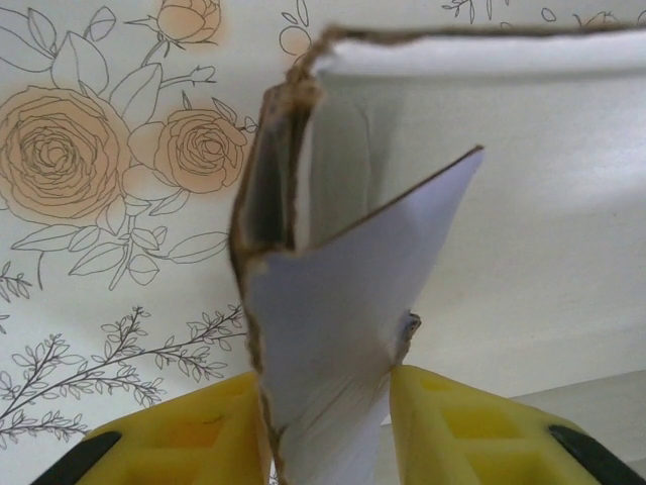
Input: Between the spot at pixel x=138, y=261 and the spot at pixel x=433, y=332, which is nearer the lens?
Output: the spot at pixel x=138, y=261
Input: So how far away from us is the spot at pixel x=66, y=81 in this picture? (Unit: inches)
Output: It's 4.5 inches away.
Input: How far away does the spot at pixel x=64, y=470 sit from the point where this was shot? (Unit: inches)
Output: That's 2.2 inches.
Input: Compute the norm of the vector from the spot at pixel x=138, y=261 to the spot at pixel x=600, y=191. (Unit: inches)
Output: It's about 6.5 inches.
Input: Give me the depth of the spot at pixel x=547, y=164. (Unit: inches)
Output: About 5.5 inches.
